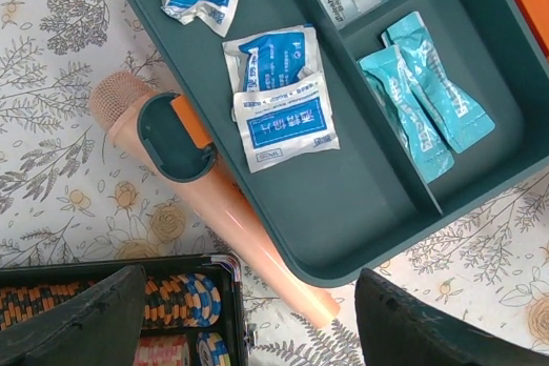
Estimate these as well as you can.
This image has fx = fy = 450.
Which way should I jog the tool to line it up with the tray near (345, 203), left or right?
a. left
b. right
b
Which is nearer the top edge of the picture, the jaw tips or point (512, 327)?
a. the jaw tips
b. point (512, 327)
a
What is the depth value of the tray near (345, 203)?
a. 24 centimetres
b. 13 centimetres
a
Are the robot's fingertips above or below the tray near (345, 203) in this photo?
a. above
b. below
b
